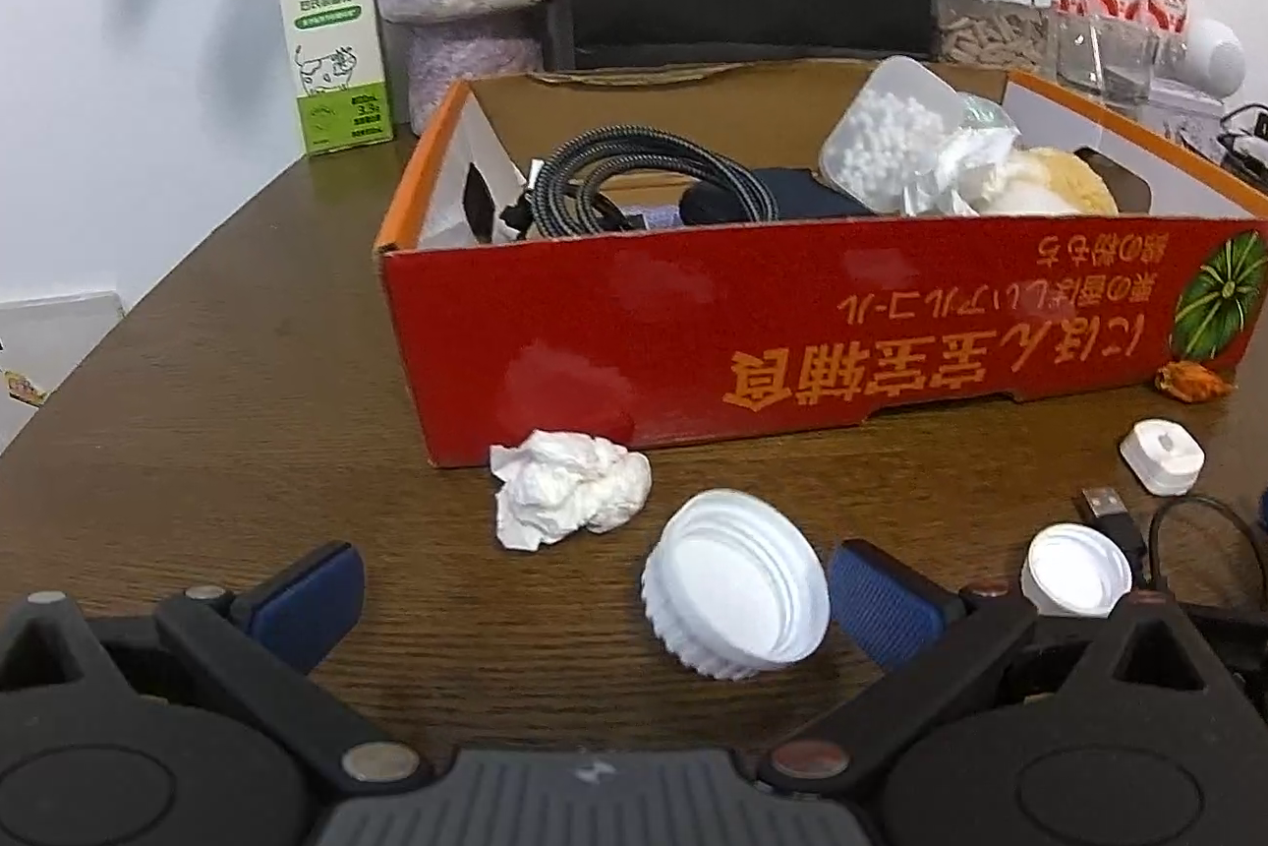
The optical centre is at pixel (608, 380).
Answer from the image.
Prompt: Provide the 3D position vector of the tissue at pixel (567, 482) in the camera's frame, axes x right, y up, z backward, in inches.
Response: (-0.3, -1.1, -7.1)

